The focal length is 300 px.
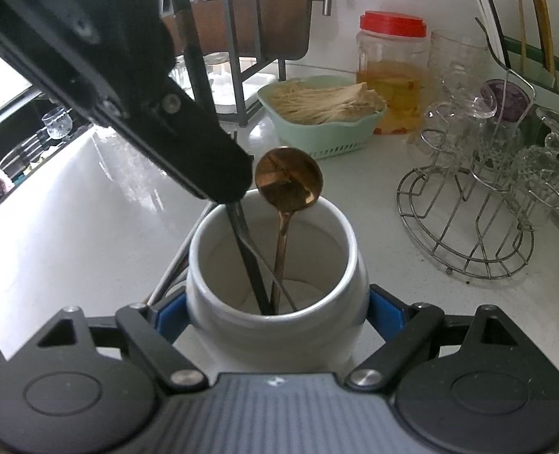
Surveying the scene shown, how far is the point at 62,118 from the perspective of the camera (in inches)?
22.19

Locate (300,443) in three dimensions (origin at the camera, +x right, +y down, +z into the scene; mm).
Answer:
(4, 35, 40)

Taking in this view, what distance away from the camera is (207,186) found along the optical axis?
0.362 ft

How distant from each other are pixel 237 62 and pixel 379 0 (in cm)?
24.0

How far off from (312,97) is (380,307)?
302mm

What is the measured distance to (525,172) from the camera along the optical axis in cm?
23.5

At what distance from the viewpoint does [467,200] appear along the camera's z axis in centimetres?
29.9

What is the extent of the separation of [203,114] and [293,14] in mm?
384

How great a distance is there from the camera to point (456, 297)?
0.23 meters

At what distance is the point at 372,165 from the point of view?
1.160ft

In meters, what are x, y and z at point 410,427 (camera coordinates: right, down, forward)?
(0.023, 0.035, 0.040)

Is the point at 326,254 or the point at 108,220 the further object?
the point at 108,220

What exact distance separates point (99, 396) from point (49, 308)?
28.2 centimetres

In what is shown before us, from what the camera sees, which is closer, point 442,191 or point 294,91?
point 442,191

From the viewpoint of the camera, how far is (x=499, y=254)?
0.814 ft

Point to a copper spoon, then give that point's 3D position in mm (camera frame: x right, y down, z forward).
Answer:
(288,180), at (4, -19, 120)

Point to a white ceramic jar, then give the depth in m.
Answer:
(273, 320), 0.089 m

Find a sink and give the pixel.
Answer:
[14,147]

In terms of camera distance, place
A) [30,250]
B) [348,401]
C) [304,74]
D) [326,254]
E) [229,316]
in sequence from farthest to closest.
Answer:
[304,74]
[30,250]
[326,254]
[229,316]
[348,401]

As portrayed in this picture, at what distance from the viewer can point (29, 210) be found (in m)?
0.34
